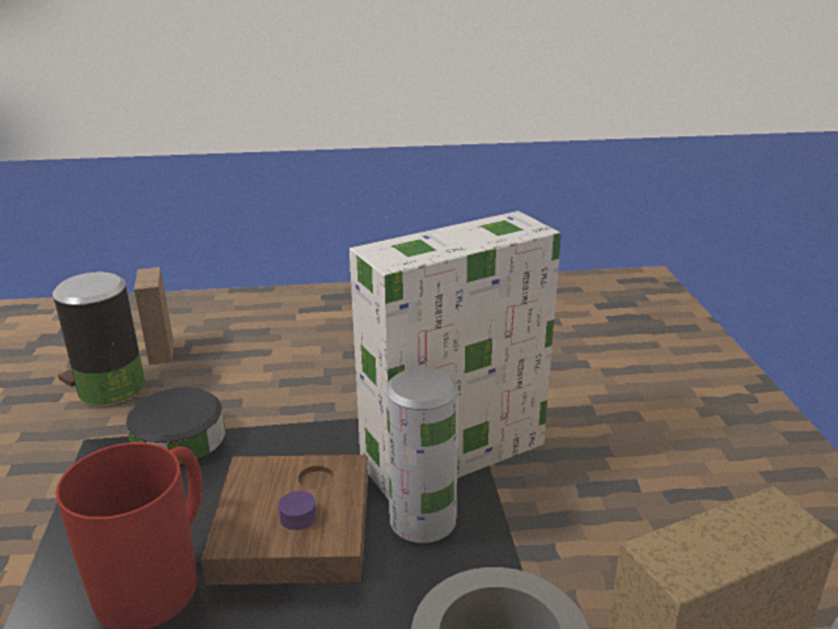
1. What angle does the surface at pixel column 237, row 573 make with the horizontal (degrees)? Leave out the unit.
90
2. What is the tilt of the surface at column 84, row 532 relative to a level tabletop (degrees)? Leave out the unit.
89
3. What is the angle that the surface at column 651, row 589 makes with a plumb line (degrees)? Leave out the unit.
0
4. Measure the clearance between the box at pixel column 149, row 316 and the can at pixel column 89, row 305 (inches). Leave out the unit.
0.9
